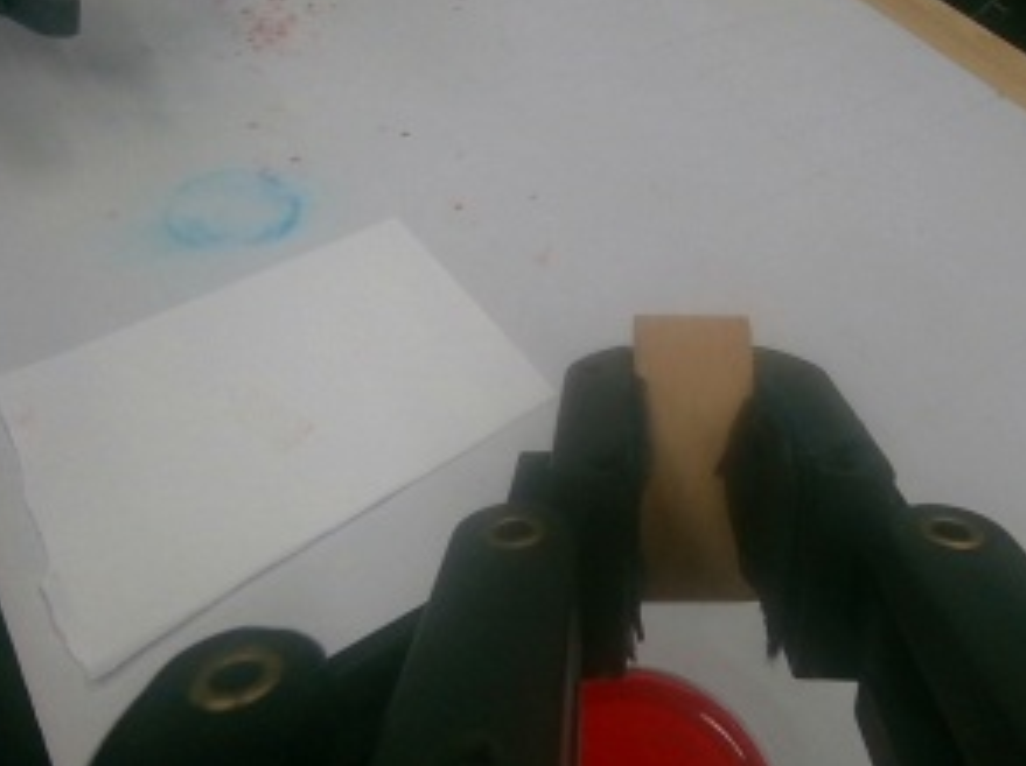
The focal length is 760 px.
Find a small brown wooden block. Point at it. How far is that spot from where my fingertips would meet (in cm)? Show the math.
Where the fingertips would meet: at (689, 435), depth ≈ 11.2 cm
Small brown wooden block: at (695, 445), depth ≈ 9.7 cm
Forward = object depth - fingertip depth = 9.7 - 11.2 = -1.5 cm
Right of the fingertips ≈ 0.0 cm
Down from the fingertips ≈ 0.0 cm
Total distance = sqrt(forward^2 + right^2 + down^2) = sqrt((-1.5)^2 + 0.0^2 + 0.0^2) = 1.5 cm
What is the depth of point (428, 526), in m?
0.227
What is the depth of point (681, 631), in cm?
21.9
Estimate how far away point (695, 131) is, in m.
0.365
